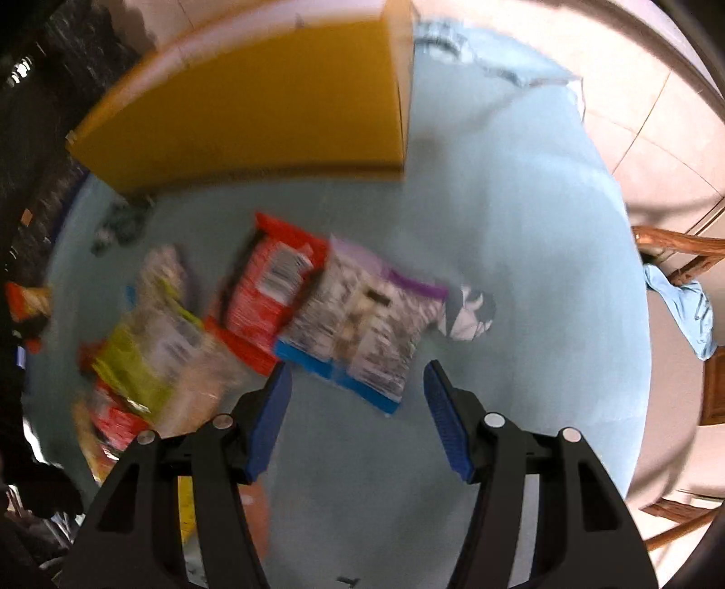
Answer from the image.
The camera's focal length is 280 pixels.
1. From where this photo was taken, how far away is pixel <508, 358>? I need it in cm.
13.1
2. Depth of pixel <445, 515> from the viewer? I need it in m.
0.110
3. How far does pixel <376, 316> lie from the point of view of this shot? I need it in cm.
13.5
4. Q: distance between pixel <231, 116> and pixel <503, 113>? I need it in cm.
21.8
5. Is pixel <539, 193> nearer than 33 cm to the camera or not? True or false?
True.
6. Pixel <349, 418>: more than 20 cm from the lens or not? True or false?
False.
